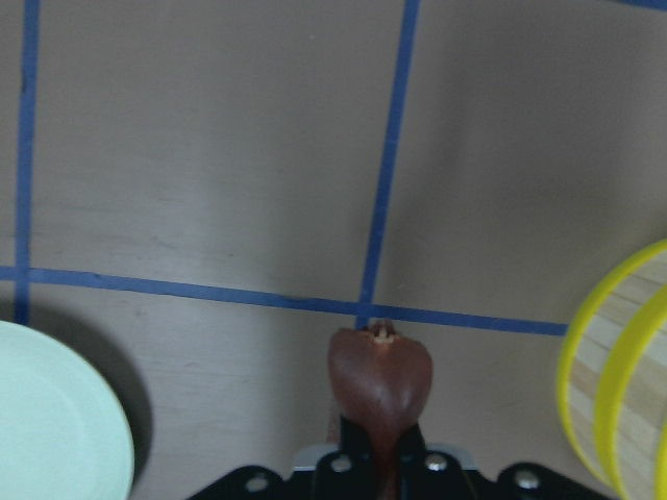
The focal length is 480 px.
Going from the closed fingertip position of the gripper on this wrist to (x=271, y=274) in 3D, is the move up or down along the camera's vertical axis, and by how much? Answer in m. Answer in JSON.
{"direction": "up", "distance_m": 0.040}

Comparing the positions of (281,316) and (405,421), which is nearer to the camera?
(405,421)

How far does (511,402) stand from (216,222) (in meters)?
0.264

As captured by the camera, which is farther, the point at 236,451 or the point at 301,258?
the point at 236,451

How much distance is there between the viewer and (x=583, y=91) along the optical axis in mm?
337

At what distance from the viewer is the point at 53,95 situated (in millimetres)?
316

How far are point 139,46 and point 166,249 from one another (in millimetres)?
135

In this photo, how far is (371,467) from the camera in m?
0.115

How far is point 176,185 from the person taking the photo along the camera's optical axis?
0.331 m

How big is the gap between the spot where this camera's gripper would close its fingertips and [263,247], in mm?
203

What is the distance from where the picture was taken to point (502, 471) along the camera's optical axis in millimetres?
110

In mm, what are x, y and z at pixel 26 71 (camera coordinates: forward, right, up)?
(312, -203, 116)

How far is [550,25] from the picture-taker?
328mm

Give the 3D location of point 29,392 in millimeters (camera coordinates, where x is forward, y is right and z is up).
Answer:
(346, -222, -103)

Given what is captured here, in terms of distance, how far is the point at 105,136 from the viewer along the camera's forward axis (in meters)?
0.323

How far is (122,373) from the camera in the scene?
13.85 inches

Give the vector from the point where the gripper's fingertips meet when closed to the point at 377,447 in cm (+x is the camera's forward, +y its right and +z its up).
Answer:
(-2.9, -0.1, 0.4)

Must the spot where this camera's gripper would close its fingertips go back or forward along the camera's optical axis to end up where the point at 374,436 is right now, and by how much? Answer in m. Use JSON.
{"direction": "back", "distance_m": 0.029}

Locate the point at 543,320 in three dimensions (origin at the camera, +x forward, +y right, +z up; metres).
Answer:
(0.367, 0.156, -0.054)

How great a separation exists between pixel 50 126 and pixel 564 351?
15.75 inches

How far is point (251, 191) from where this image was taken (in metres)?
0.335

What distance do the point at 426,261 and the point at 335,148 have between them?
0.105 metres

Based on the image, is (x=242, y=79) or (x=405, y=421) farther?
(x=242, y=79)

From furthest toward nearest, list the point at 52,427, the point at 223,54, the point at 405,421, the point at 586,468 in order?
1. the point at 586,468
2. the point at 52,427
3. the point at 223,54
4. the point at 405,421

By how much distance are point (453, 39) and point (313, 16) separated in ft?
0.314

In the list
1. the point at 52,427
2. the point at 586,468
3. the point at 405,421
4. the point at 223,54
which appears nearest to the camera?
the point at 405,421

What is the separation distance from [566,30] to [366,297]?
0.231 metres
